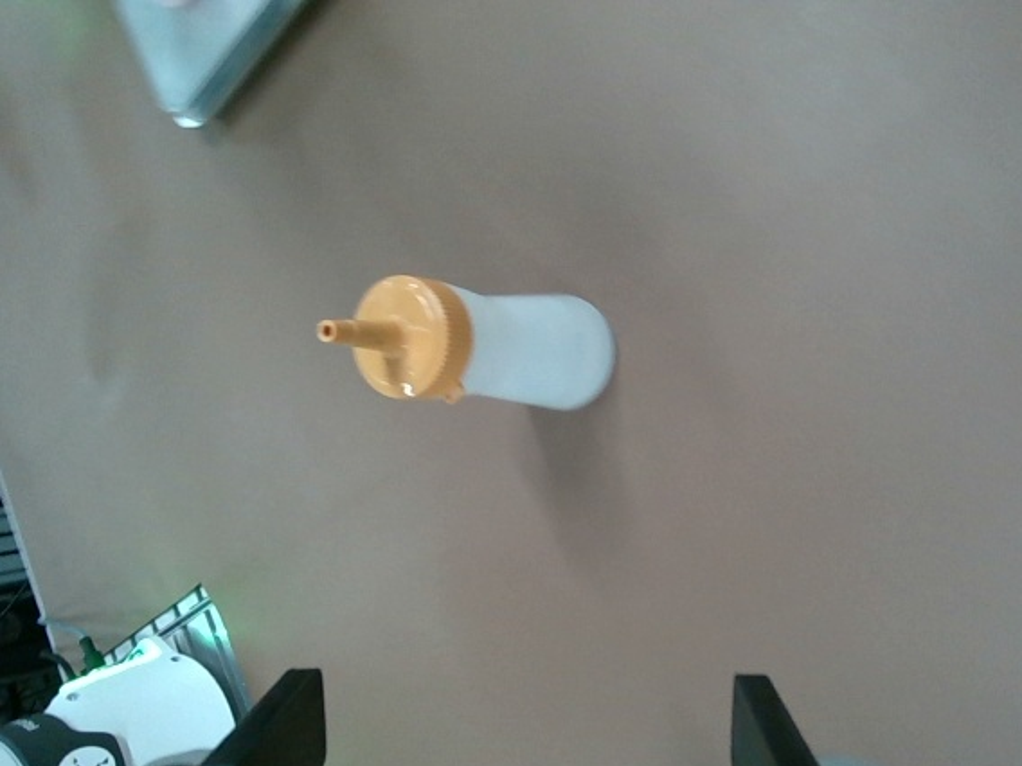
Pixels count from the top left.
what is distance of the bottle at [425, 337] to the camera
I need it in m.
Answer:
0.29 m.
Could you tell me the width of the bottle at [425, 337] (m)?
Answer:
0.05 m.
